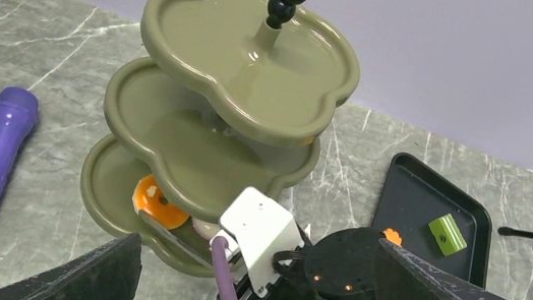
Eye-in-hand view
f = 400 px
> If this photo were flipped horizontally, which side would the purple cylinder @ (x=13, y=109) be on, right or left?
right
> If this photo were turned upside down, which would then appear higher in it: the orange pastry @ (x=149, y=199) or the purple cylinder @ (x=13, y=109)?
the orange pastry
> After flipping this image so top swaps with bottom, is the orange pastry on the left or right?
left
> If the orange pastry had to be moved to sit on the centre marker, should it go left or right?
right
